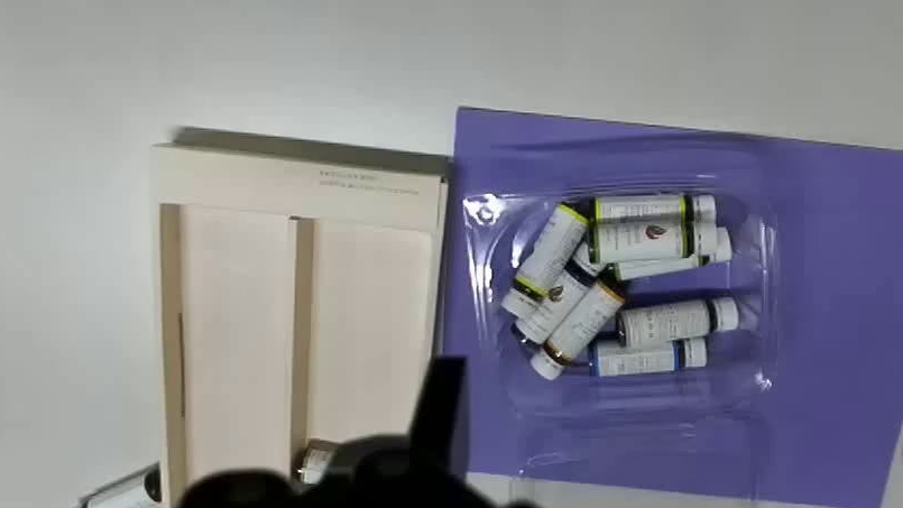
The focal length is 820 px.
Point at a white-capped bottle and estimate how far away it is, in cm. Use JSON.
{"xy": [692, 319], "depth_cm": 53.5}
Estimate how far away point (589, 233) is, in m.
0.512
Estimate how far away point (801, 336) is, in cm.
57.0
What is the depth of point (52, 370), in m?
0.584
